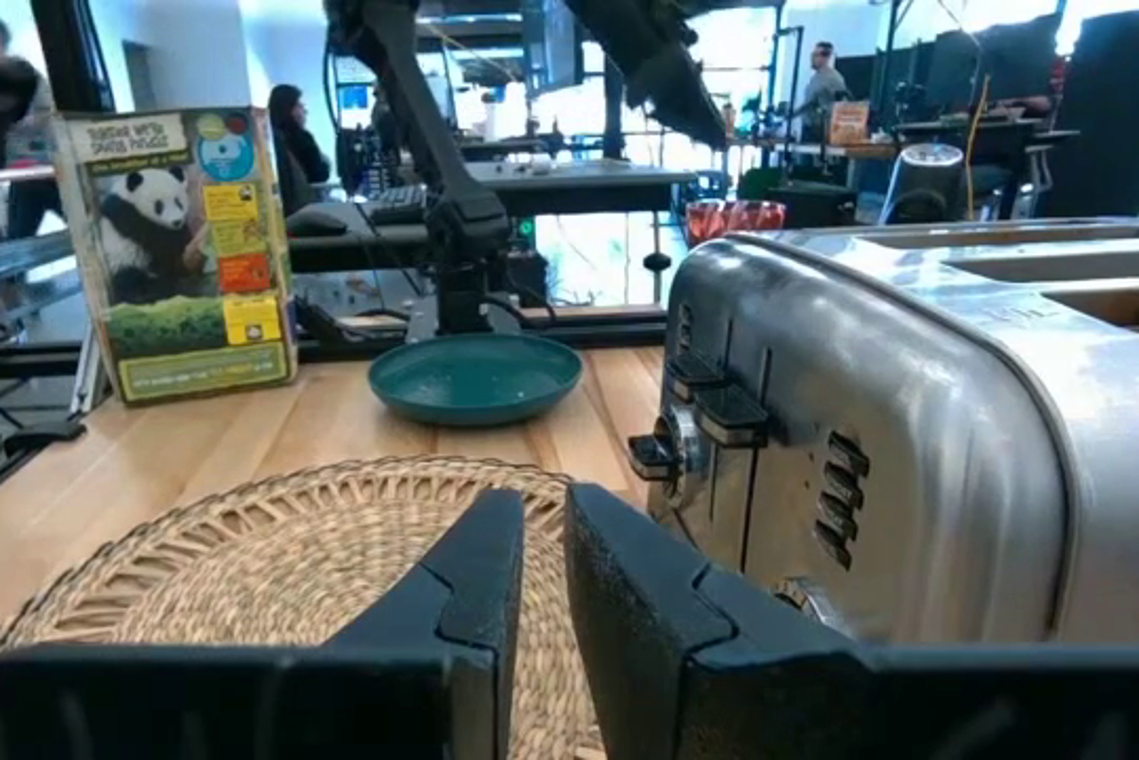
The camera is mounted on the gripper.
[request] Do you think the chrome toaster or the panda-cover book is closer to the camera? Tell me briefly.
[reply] The chrome toaster is nearer the lens.
